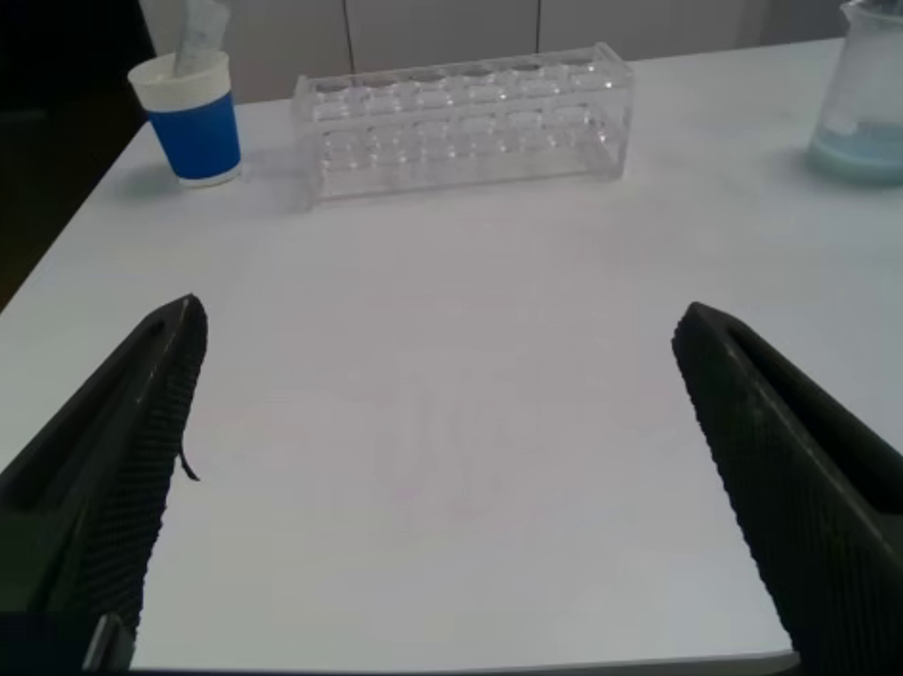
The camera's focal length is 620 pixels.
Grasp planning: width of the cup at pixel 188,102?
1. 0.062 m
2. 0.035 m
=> 1.
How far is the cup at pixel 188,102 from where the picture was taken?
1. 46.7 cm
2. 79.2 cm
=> 1.
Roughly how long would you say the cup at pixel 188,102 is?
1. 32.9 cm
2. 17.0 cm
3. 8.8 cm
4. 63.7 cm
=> 3.
